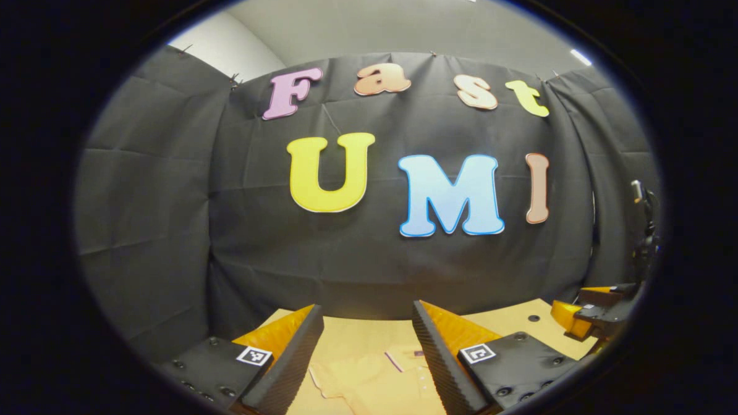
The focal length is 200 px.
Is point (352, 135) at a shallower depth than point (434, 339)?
no
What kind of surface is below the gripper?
It is a light tan, wood-coloured tabletop.
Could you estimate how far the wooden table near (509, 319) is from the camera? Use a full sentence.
Measured from the camera, the wooden table near (509, 319) is 0.506 m away.
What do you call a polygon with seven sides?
A heptagon
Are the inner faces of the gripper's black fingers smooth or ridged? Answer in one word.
Ridged
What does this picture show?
A fisheye view past two black and orange gripper fingers shows a work area with large colourful letters on a dark cloth backdrop.
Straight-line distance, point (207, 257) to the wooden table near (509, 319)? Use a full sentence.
The real-world distance between point (207, 257) and the wooden table near (509, 319) is approximately 1.440 m.
